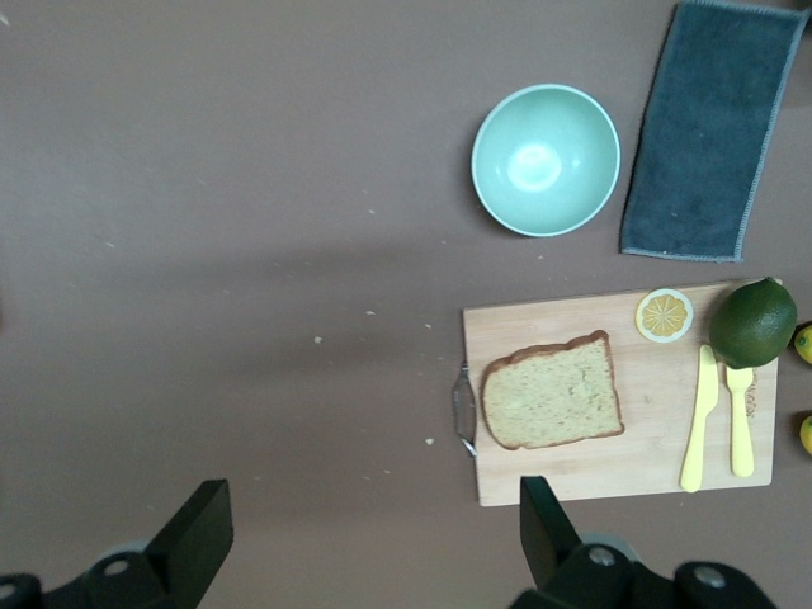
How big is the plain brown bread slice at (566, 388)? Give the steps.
Physical size ≈ 14.1 cm
Edges: (483, 403), (613, 381)
Size in pixels = sqrt((613 - 483)^2 + (403 - 381)^2) = 132 px
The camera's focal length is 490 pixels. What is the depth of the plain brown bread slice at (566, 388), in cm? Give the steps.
Distance = focal length * physical size / size in pixels = 490 * 14.1 / 132 = 52.3 cm
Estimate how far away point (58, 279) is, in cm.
54.0
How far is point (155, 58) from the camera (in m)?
0.487
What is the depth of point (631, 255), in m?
0.513
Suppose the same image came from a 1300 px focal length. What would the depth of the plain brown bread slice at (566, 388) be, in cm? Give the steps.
Distance = focal length * physical size / size in pixels = 1300 * 14.1 / 132 = 138.9 cm
